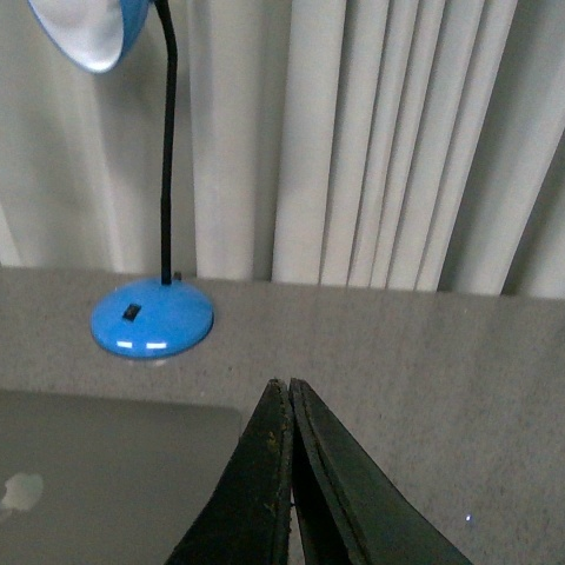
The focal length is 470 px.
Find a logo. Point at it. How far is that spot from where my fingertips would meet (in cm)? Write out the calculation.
Where the fingertips would meet: pixel (273, 393), depth ≈ 10.0 cm
Logo: pixel (25, 489), depth ≈ 35.6 cm
Ahead = object depth - fingertip depth = 35.6 - 10.0 = 25.6 cm
Right of the fingertips ≈ -16.9 cm
Down from the fingertips ≈ 13.1 cm
Straight-line distance = sqrt(ahead^2 + right^2 + down^2) = sqrt(25.6^2 + (-16.9)^2 + 13.1^2) = 33.4 cm
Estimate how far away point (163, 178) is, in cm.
49.4
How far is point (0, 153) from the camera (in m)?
0.57
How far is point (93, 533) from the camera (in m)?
0.33
